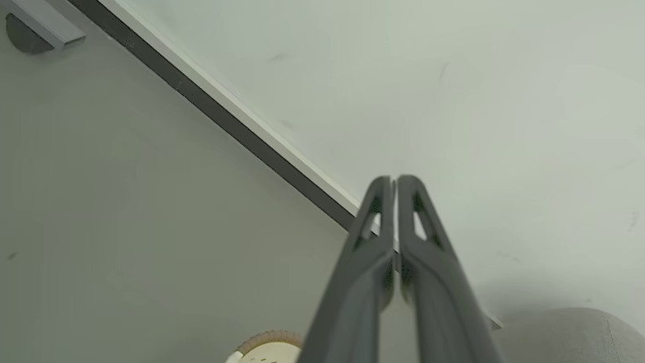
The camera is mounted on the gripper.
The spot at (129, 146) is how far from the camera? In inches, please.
The camera is 25.5 inches from the spot at (129, 146).
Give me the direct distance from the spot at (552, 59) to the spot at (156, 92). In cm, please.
Close to 65.1 centimetres.
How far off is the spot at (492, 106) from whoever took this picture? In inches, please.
The camera is 23.6 inches from the spot at (492, 106).
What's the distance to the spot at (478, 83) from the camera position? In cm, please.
It's about 58.6 centimetres away.
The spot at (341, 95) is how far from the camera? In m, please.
Maybe 0.670 metres.
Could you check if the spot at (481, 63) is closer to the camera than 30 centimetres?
Nope
